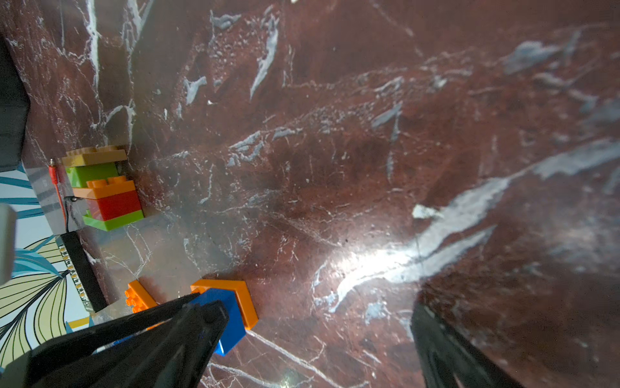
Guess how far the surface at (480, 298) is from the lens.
8.7 centimetres
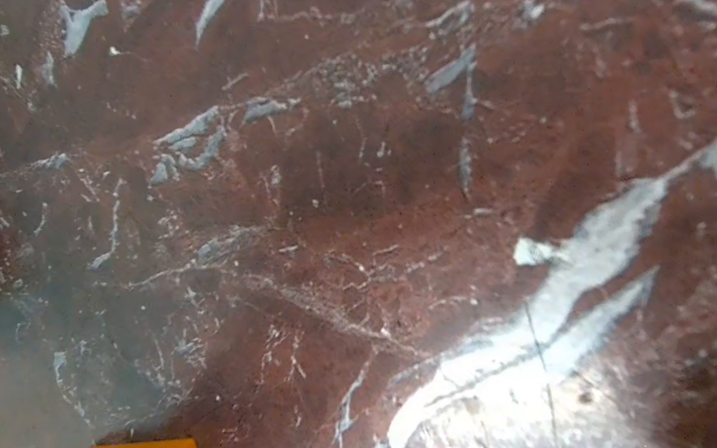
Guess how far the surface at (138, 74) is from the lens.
15.9 centimetres
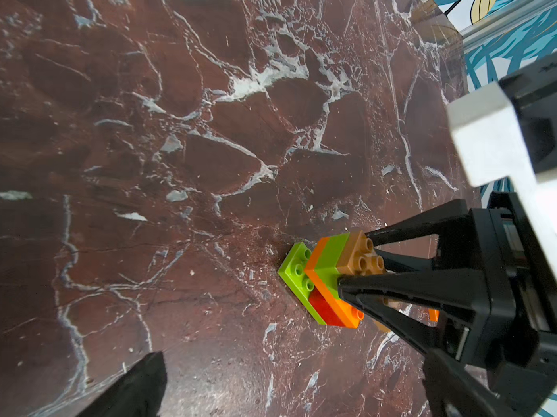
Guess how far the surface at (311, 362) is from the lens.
22.6 centimetres
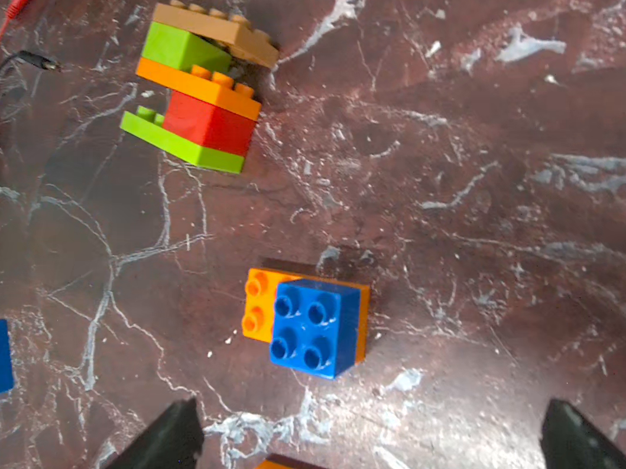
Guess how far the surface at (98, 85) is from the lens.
30.1 centimetres
